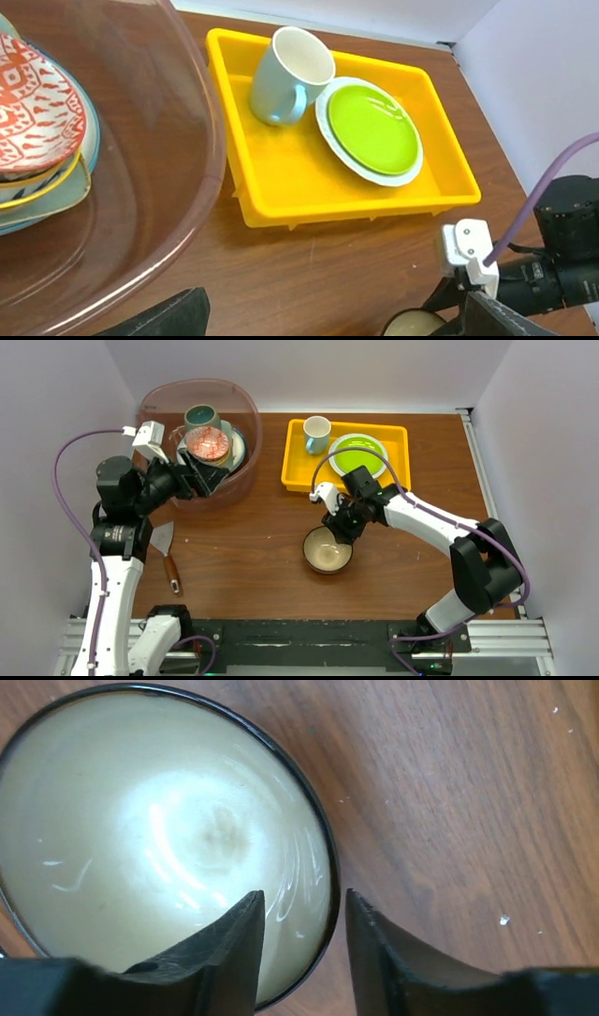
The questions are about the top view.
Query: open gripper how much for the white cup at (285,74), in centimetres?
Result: 7.7 cm
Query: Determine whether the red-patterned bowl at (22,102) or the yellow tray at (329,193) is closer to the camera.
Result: The red-patterned bowl
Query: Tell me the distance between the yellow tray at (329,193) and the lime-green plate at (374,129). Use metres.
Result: 0.129 m
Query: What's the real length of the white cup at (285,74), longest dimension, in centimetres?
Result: 11.8 cm
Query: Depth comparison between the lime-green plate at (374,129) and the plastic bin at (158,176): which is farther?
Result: The lime-green plate
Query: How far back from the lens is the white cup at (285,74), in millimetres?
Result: 492 mm
